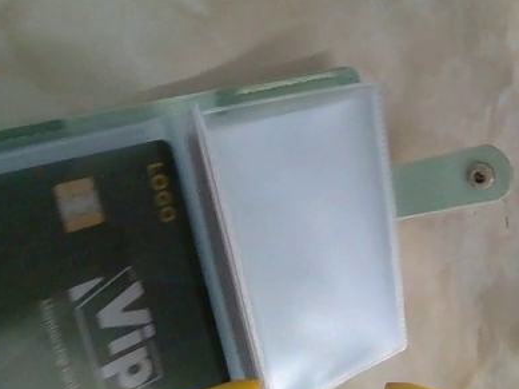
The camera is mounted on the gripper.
Prompt: Find an empty sleeve. Give the pixel, then the depth in millimetres. Answer "NOT_FOUND" if you can't see it.
Response: <303, 231>, 165mm

Prompt: At which pixel can you see a dark VIP credit card, and how far away, in millimetres? Answer "NOT_FOUND" if you can't see it.
Response: <76, 278>, 118mm

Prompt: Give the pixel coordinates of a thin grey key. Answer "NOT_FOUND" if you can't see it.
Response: NOT_FOUND

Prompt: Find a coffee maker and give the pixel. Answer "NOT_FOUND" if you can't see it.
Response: NOT_FOUND

